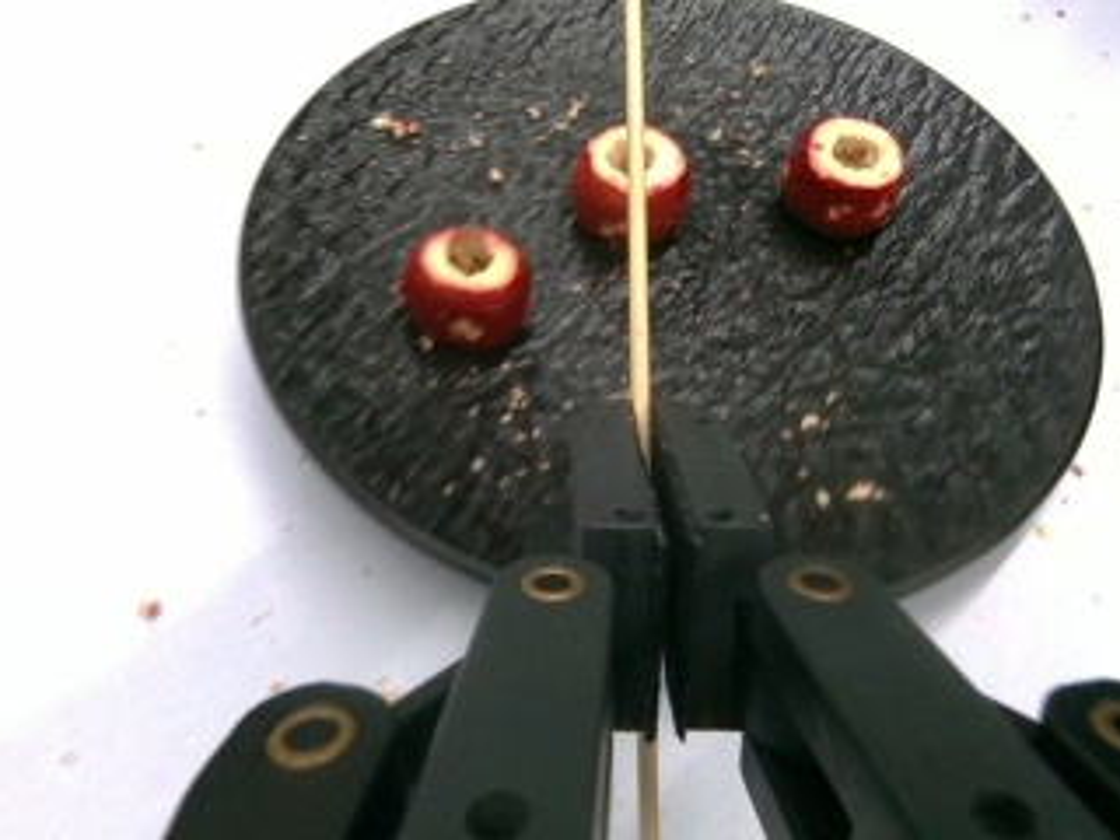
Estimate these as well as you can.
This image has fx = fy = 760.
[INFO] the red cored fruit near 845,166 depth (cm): 20.1
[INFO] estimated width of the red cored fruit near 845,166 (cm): 2.9
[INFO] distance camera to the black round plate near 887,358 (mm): 183
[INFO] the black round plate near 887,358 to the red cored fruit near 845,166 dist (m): 0.056
